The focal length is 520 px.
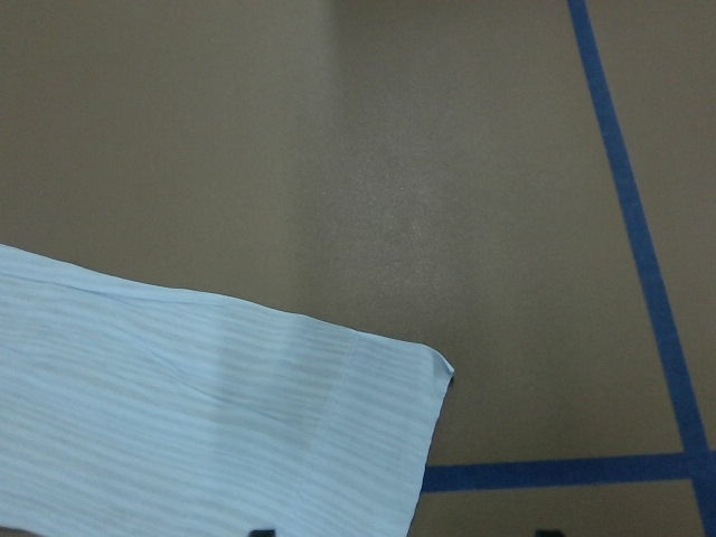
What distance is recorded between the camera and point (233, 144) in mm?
284

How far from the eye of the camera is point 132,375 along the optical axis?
0.785ft

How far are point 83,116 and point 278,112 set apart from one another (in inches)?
4.58

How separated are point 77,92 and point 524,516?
327 millimetres

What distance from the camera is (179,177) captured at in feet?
0.918

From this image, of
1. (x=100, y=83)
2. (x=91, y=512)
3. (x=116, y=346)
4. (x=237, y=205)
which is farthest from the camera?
(x=100, y=83)

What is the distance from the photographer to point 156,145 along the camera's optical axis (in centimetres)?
28.9

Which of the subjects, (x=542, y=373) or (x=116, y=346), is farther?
(x=116, y=346)

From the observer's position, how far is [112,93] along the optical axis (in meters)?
0.306

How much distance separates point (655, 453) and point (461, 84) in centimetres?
20.2

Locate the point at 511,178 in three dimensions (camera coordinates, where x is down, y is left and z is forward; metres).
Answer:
(-0.045, -0.077, 0.261)

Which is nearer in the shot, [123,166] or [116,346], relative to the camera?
[116,346]

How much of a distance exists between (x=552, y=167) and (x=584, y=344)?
0.091 metres

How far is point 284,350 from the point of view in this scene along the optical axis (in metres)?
0.238

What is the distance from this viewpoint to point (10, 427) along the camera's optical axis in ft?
0.762

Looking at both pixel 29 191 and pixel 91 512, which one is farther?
pixel 29 191

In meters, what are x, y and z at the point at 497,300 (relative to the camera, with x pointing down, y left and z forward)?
(0.015, -0.063, 0.238)

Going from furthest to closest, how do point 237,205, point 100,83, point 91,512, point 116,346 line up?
point 100,83 > point 237,205 > point 116,346 > point 91,512

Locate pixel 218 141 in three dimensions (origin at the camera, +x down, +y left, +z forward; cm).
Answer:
(-6.9, 7.8, 28.6)

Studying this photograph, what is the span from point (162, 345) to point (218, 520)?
82 millimetres

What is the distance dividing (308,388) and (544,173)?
15.6 cm

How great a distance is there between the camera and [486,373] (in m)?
0.227

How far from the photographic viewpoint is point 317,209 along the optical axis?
10.41 inches
